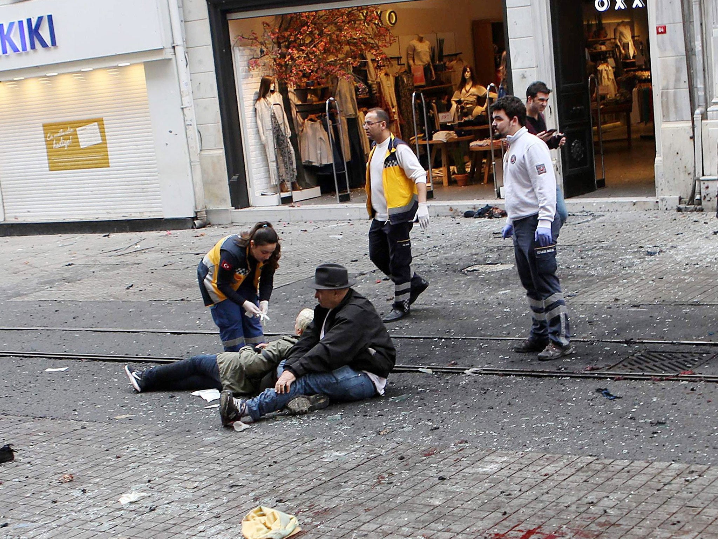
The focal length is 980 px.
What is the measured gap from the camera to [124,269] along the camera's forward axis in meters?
13.6

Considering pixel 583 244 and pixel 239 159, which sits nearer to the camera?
pixel 583 244

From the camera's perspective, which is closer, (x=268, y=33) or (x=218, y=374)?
(x=218, y=374)

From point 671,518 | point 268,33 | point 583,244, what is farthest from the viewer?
point 268,33

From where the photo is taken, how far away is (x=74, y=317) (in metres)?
10.8

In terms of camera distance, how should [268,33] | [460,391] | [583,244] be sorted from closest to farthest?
[460,391] → [583,244] → [268,33]

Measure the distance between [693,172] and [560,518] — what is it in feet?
31.5

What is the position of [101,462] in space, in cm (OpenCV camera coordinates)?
(-157, 117, 595)

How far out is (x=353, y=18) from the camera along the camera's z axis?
16.7 meters

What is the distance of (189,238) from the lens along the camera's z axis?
52.9 feet

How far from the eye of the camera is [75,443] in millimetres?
6395

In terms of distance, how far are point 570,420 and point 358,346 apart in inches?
57.8

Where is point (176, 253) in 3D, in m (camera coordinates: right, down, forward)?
(-2.73, -0.24, 14.59)

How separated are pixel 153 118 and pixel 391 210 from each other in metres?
9.53

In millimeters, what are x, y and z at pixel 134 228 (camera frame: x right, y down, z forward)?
(-4135, -752, 17984)

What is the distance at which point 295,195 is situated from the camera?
1750cm

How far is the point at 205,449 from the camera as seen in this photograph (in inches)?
237

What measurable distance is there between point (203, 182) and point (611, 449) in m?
12.9

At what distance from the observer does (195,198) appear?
17.3 metres

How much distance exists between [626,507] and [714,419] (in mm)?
1385

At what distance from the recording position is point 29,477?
5.82 metres

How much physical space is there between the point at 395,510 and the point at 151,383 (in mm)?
3238

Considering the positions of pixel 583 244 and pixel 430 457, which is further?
pixel 583 244
